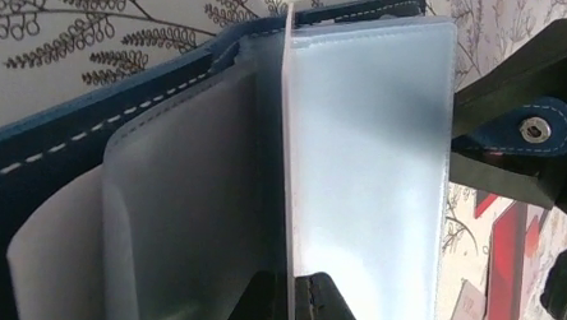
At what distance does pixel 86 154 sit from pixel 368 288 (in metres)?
0.084

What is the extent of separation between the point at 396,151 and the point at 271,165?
0.038m

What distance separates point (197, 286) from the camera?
0.109m

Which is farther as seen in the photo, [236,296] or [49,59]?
[236,296]

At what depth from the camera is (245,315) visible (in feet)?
0.253

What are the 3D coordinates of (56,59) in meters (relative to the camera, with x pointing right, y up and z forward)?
(-0.034, 0.015, 0.081)

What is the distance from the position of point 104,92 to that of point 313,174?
52 millimetres

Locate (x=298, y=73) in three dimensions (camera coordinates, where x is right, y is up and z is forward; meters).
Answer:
(0.003, 0.018, 0.113)

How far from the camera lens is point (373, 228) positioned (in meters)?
0.139

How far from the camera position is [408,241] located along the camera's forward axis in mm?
148

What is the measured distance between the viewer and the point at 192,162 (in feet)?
0.333

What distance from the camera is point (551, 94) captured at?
0.566 feet

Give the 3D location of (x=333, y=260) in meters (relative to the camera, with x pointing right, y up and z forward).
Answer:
(0.012, -0.024, 0.134)

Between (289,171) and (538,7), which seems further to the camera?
(538,7)

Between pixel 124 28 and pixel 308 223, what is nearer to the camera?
pixel 124 28

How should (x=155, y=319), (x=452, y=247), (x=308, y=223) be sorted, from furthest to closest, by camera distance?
(x=452, y=247) → (x=308, y=223) → (x=155, y=319)

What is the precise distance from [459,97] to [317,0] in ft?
0.201

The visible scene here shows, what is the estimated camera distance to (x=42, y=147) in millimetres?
82

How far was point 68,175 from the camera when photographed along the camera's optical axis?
0.087 metres

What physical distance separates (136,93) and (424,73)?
0.075 metres

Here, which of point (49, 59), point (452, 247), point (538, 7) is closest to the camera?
point (49, 59)

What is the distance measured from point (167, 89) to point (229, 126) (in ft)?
0.049

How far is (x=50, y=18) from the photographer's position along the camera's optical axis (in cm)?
7.9
